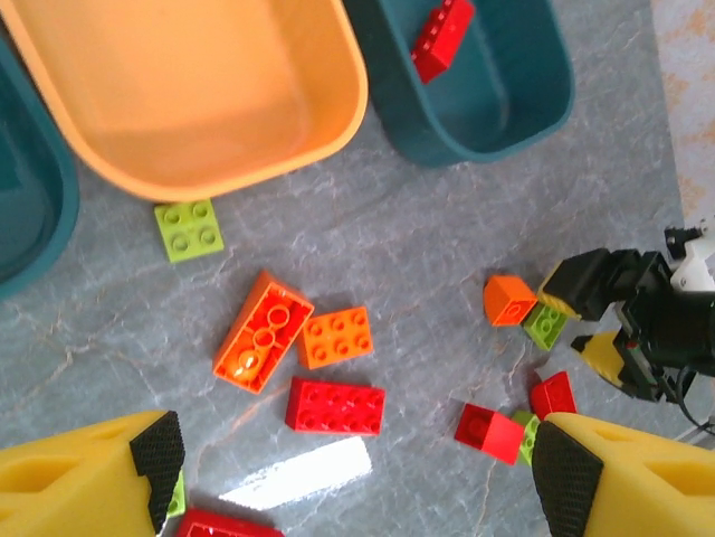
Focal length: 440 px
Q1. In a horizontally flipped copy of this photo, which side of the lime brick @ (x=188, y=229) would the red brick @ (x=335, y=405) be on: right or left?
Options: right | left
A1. left

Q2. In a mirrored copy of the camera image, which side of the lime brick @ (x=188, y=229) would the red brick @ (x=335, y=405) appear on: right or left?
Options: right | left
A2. left

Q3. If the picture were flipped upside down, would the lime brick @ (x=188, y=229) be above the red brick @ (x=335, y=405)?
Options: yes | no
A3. no

